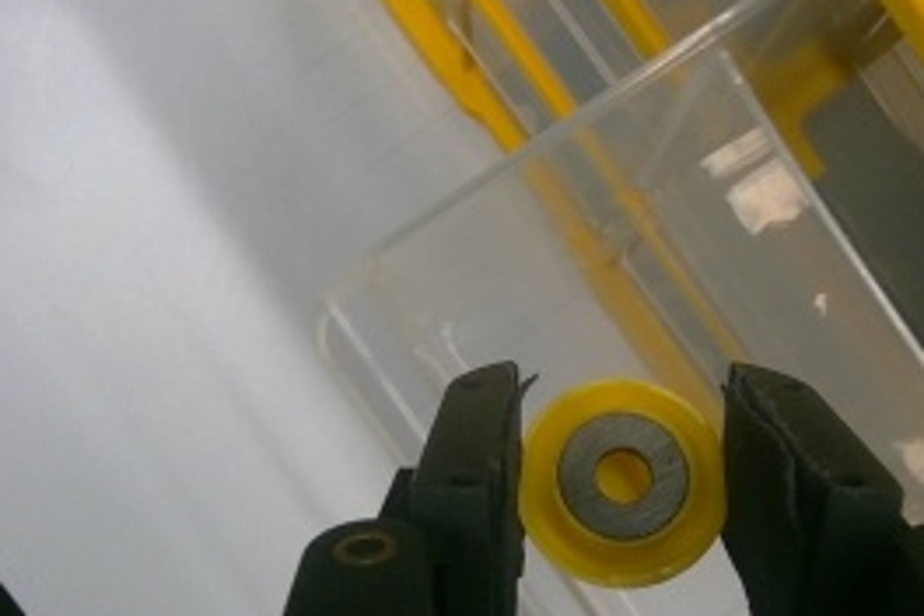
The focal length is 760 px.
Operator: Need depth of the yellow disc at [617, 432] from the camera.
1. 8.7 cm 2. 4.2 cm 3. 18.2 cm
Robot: 1.
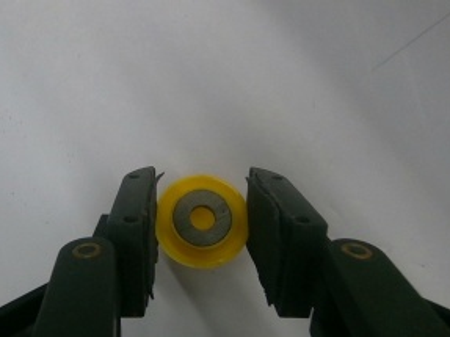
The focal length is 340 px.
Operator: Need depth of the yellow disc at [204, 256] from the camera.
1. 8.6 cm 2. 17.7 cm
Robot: 1.
